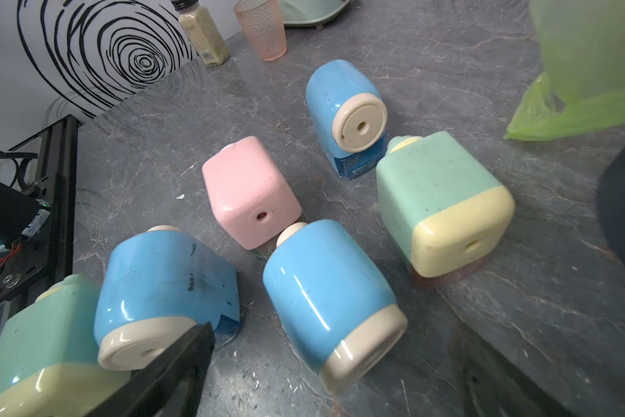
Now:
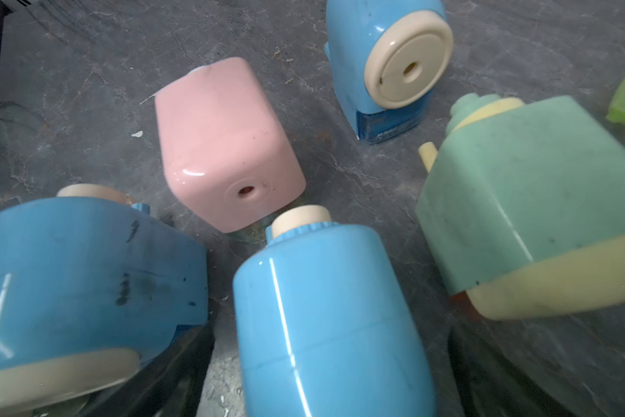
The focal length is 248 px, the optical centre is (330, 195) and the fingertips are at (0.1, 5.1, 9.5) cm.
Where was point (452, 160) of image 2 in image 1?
[381, 177]
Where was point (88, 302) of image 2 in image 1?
[172, 287]
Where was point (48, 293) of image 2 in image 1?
[152, 282]
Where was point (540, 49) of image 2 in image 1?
[468, 94]
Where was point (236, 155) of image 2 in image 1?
[254, 193]
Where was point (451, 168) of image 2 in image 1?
[382, 182]
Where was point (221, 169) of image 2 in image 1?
[245, 203]
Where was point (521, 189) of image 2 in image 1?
[412, 186]
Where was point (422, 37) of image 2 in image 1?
[363, 108]
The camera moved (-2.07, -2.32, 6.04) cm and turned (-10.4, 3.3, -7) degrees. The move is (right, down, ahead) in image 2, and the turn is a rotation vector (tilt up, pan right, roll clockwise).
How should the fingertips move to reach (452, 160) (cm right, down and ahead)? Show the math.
Match in image 1: (381, 177)
Lens distortion: small
Corrected for the turn = (381, 177) rotated by (10.4, -3.3, 7) degrees = (372, 137)
Shift in x = 372 - 452 = -80 px
Pixels from centre = 372 - 330 = 42 px
Depth = (focal length * move right - pixels from centre * move ahead) / shift = (248 * (-2.07) - 42 * 6.04) / (-80) = (-513.36 - 253.68) / (-80) = -767.04 / (-80) = 9.6 cm
Right of the camera: about 4.7 cm
Down from the camera: about -1.2 cm
Offset = (right, down, depth) - fingertips = (4.7, -1.2, 9.6) - (0.1, 5.1, 9.5) = (4.6, -6.3, 0.1) cm
Between the fingers? no
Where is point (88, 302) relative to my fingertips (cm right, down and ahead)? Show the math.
Match in image 1: (172, 287)
Lens distortion: small
Corrected for the turn = (172, 287) rotated by (10.4, -3.3, 7) degrees = (151, 221)
Shift in y = 221 - 302 = -81 px
Pixels from centre = 221 - 195 = 26 px
Depth = (focal length * move down - pixels from centre * move ahead) / shift = (248 * (-2.32) - 26 * 6.04) / (-81) = (-575.36 - 157.04) / (-81) = -732.4 / (-81) = 9.0 cm
Right of the camera: about -8.9 cm
Down from the camera: about 3.7 cm
Offset = (right, down, depth) - fingertips = (-8.9, 3.7, 9.0) - (0.1, 5.1, 9.5) = (-9.0, -1.4, -0.5) cm
Between the fingers? no
